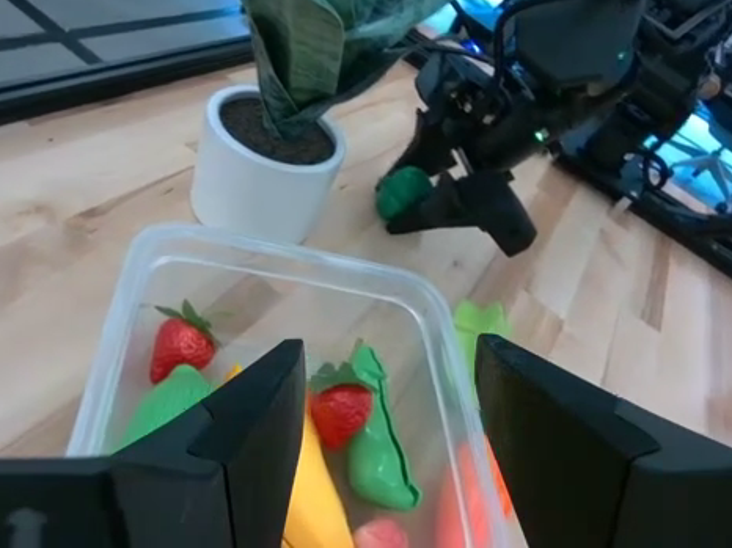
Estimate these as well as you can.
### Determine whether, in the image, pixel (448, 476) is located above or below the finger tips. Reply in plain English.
In the image, pixel (448, 476) is below the finger tips.

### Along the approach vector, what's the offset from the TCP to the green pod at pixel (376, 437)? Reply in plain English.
Counting only the direction the gripper points, the green pod at pixel (376, 437) is ahead of the jaw tips by 0.117 meters.

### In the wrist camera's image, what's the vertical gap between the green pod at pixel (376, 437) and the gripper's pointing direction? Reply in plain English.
In gripper coordinates, the vertical delta from the gripper's pointing axis to the green pod at pixel (376, 437) is 0.112 meters down.

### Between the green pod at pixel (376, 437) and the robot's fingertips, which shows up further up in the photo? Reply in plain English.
The robot's fingertips are further up in the photo.

